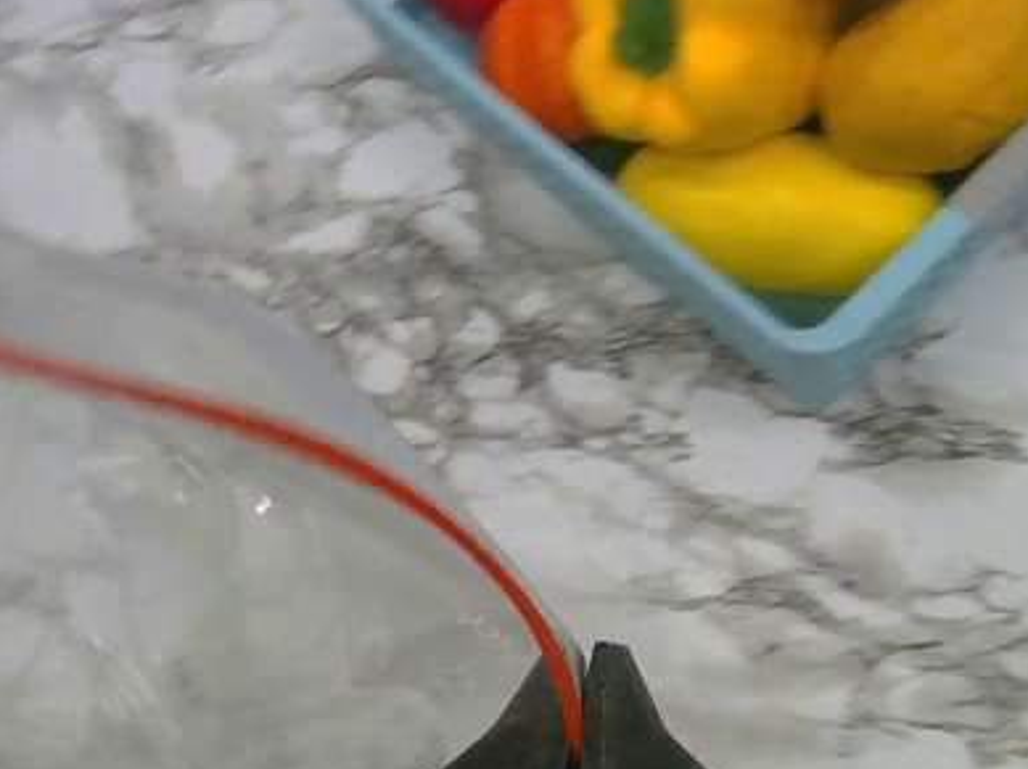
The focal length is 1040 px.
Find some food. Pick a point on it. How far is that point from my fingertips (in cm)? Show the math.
Where the fingertips would meet: at (590, 671), depth ~ 14.9 cm
Food: at (696, 25), depth ~ 30.0 cm
Ahead = object depth - fingertip depth = 30.0 - 14.9 = 15.1 cm
Right of the fingertips ~ 2.4 cm
Down from the fingertips ~ -16.7 cm
Distance = sqrt(ahead**2 + right**2 + down**2) = sqrt(15.1**2 + 2.4**2 + (-16.7)**2) = 22.6 cm
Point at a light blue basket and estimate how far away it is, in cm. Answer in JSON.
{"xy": [839, 342], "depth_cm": 30.5}
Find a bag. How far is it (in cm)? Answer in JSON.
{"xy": [125, 580], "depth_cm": 44.3}
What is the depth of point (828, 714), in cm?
36.3
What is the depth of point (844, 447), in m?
0.38
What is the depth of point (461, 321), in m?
0.43
